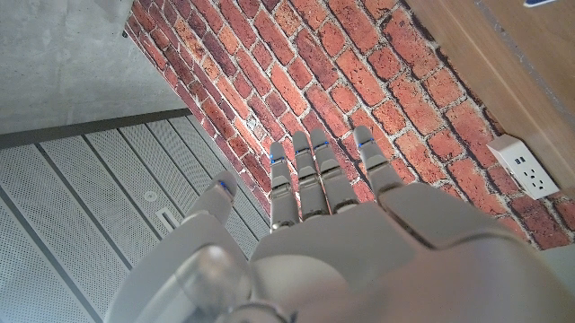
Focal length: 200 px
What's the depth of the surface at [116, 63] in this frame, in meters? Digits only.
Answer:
1.107
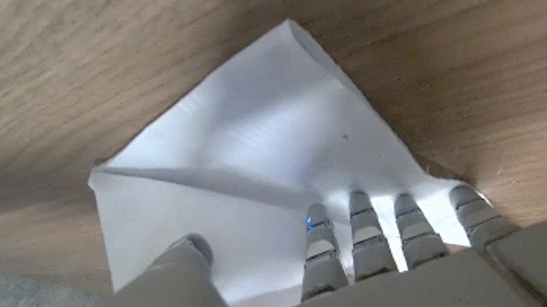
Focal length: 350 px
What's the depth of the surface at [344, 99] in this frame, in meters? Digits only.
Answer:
0.125
